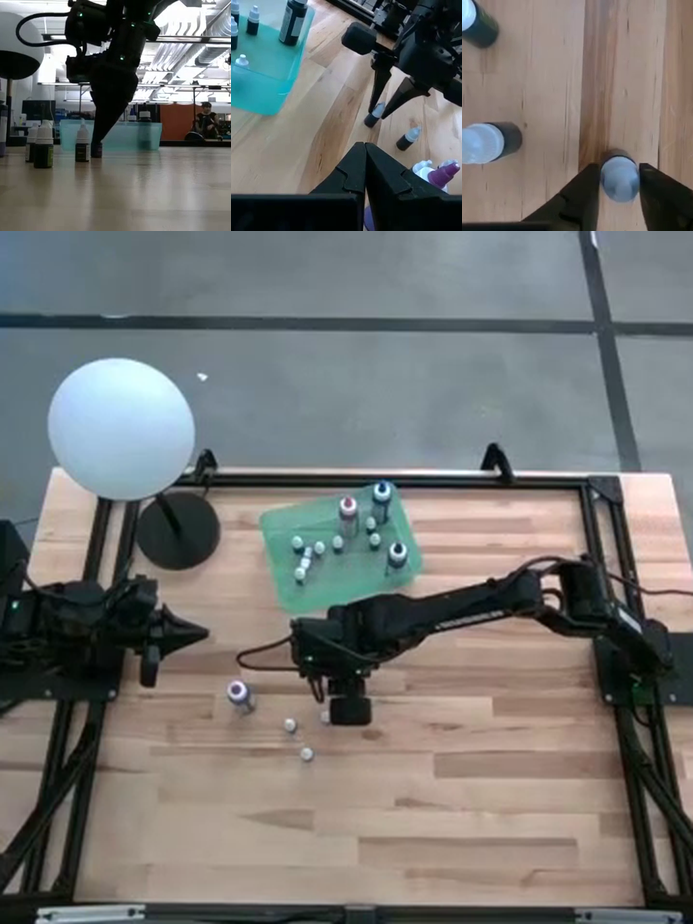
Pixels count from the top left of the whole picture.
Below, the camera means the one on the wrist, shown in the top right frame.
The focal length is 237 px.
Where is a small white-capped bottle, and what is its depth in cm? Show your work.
Pixel: (618, 178)
Endpoints: (620, 157), (620, 202)
Apparent span = 202 − 157 = 45 px
Real span ≈ 1.9 cm
Depth = focal length × real span ÷ apparent span = 237 × 1.9 ÷ 45 = 10.0 cm
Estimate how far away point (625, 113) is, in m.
0.13
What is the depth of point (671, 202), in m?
0.07
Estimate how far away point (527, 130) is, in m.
0.13
